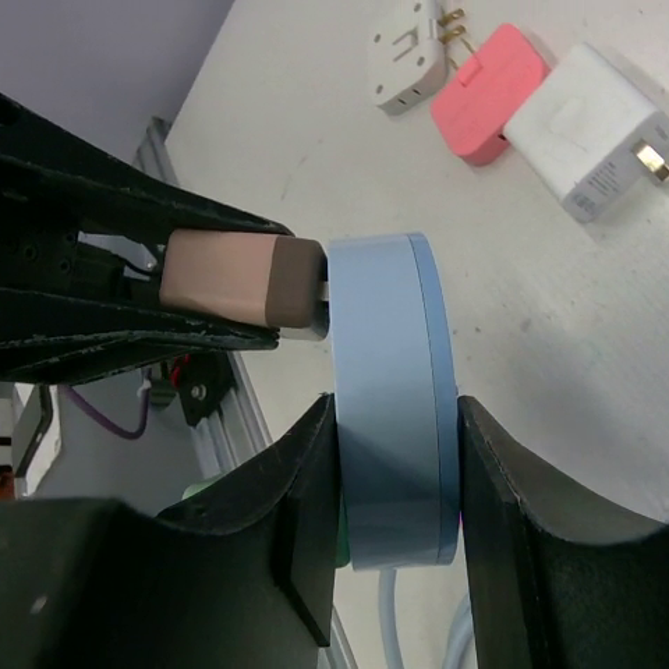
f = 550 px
Query: A person faces the camera. To push the light blue round socket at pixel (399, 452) toward the white charger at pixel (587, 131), which way should they slide it, their left or right?
Result: left
Query: Is a right pan the correct fix for the white charger being off-centre?
Result: yes
